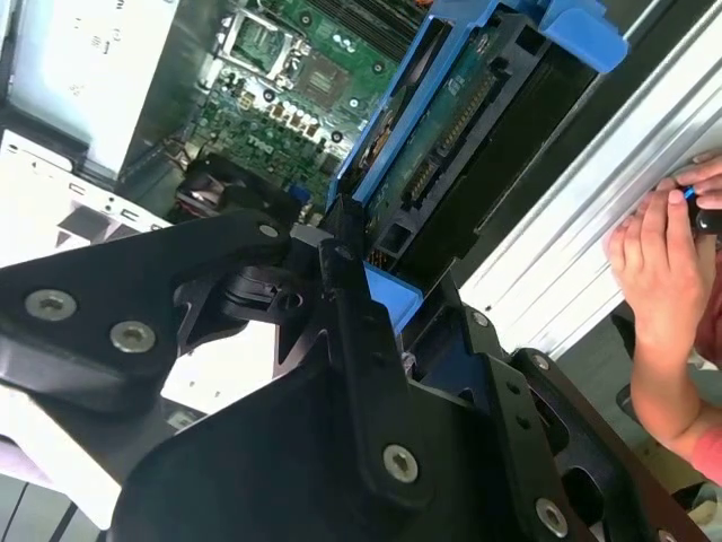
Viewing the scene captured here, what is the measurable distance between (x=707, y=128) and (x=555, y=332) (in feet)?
0.939

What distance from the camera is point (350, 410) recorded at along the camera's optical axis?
7.2 centimetres

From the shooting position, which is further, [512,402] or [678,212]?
[678,212]

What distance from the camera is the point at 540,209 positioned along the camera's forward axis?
50.5 cm

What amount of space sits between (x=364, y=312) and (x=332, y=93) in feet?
1.214

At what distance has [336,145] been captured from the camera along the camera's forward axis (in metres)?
0.449

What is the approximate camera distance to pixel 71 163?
30.1cm

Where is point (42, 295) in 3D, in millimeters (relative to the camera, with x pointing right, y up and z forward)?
(-49, -4, 68)

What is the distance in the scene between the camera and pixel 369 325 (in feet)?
0.302

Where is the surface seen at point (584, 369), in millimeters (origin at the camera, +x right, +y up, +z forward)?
(905, -409, 1782)

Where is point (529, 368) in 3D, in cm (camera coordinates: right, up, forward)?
(4.6, -2.7, 11.9)

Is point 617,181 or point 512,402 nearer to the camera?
point 512,402

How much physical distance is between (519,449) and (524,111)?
0.079 m

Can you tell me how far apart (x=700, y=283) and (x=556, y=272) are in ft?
0.474

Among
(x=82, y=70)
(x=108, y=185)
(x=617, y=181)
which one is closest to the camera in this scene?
(x=82, y=70)

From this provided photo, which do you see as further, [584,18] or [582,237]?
[582,237]

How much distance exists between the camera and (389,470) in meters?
0.064

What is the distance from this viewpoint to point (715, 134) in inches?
17.91

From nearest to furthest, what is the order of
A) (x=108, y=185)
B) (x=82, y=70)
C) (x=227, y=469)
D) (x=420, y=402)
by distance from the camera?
(x=227, y=469)
(x=420, y=402)
(x=82, y=70)
(x=108, y=185)

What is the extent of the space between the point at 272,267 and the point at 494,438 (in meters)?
0.064

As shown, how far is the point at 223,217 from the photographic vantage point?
0.109m

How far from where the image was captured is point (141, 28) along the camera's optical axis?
0.880 feet

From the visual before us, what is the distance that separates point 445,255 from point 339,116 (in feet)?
1.101
